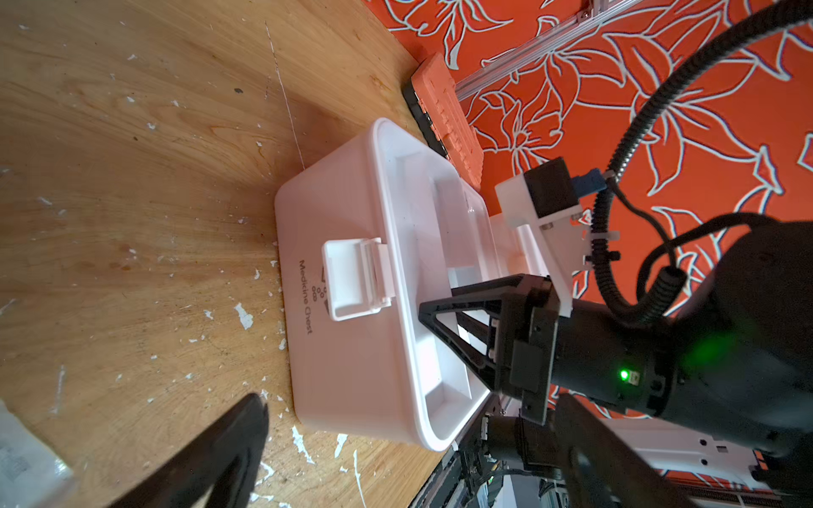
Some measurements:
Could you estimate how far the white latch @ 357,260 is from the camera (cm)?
18.2

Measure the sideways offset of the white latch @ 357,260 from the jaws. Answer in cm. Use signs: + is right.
-3.4

